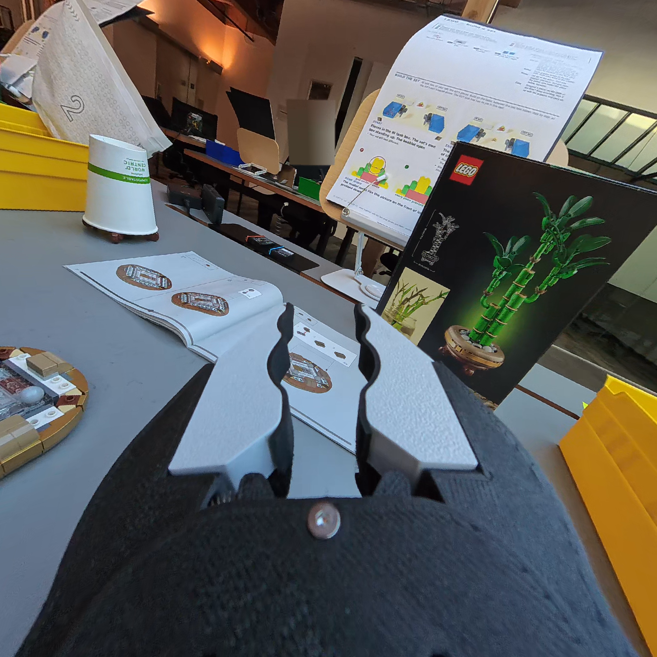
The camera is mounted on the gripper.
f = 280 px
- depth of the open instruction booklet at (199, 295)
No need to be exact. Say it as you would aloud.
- thirty-four centimetres
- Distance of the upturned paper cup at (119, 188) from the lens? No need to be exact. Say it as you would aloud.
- thirty-seven centimetres
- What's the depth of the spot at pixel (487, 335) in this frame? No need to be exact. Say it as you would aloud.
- thirty-two centimetres
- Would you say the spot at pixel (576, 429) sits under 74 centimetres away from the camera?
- yes
